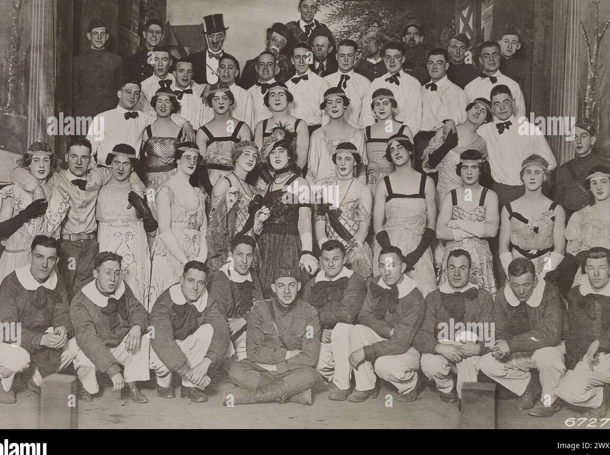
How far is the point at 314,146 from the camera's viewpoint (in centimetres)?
888

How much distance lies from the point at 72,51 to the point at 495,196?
4067 mm

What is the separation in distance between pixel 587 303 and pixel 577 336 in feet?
0.97

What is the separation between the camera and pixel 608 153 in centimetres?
898

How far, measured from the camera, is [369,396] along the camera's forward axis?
8.50m

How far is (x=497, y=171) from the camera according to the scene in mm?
8823

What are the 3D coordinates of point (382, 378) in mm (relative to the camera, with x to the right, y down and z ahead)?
(665, 1299, 8515)

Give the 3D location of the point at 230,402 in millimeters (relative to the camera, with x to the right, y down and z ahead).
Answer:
(-634, 1495, 8476)

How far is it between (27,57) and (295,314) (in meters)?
3.43

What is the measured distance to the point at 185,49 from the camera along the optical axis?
9220 millimetres

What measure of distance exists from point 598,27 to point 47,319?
560 centimetres

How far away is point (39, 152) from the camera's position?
29.0 feet

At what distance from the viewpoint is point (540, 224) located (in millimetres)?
8700

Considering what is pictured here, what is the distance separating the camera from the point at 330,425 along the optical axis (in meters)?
8.44

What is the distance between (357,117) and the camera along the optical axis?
900 cm

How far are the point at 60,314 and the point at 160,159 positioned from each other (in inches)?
63.7

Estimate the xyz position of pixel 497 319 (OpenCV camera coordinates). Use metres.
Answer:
(1.66, 0.79, 8.55)

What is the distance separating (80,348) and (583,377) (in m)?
4.31
